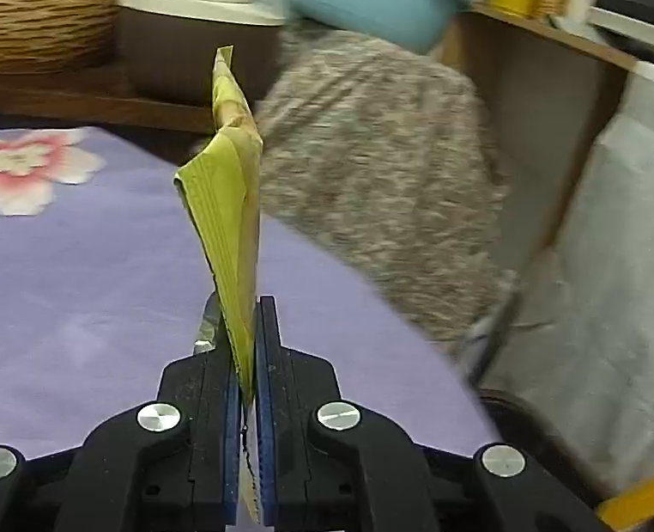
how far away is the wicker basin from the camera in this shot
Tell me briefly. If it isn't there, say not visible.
From where the picture was taken, the wicker basin is about 59.1 centimeters away.
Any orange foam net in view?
nope
